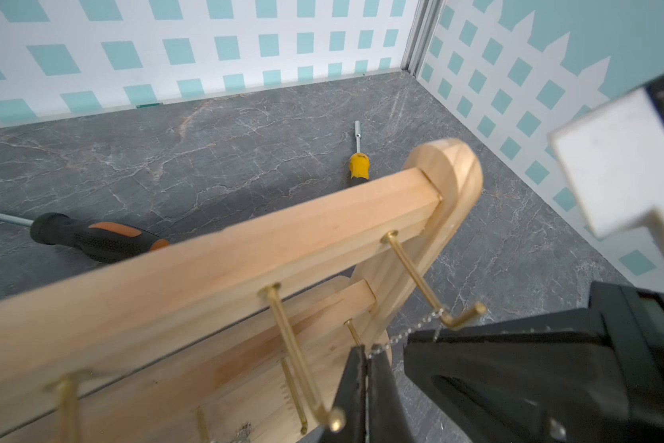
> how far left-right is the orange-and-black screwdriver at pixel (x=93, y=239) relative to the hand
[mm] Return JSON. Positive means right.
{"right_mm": -213}
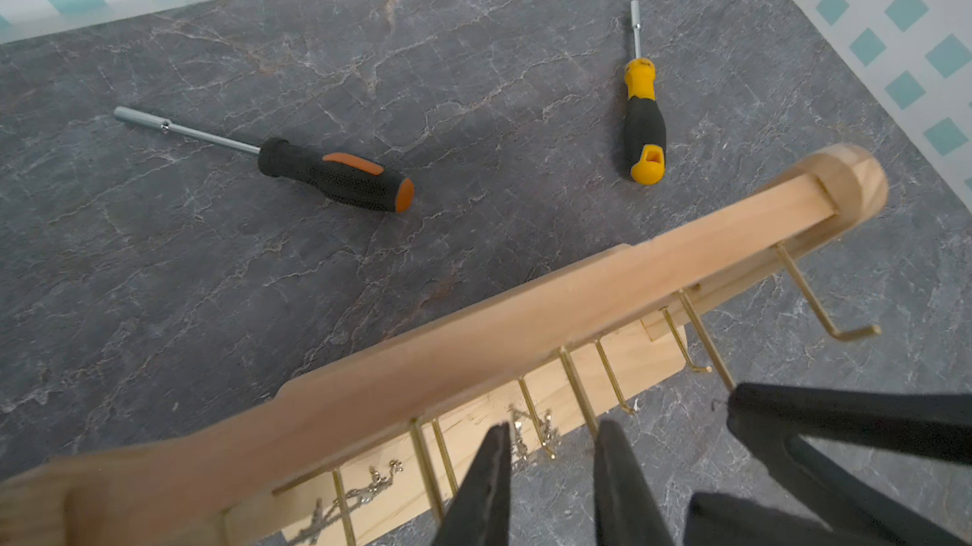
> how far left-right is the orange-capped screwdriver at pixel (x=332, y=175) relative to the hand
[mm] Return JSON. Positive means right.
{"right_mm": -138}
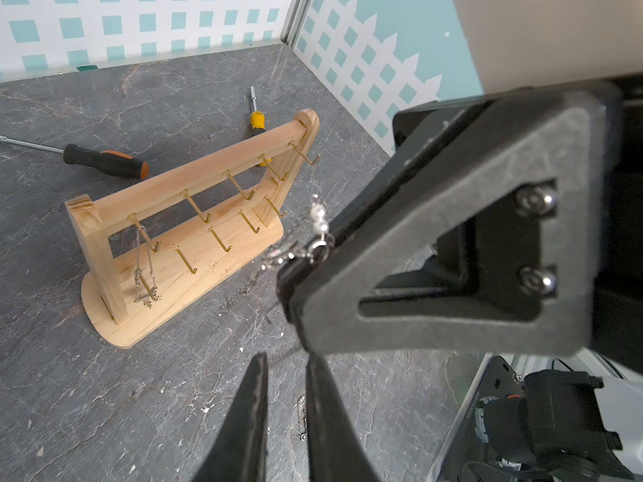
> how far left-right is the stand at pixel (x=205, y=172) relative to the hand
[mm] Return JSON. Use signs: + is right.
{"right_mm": -63}
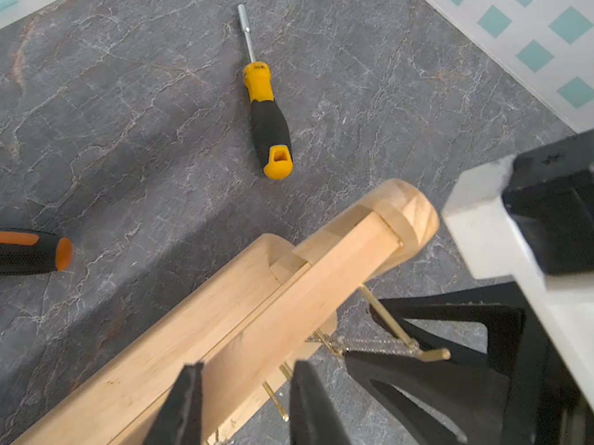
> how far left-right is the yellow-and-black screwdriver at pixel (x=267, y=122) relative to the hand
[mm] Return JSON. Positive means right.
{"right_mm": 20}
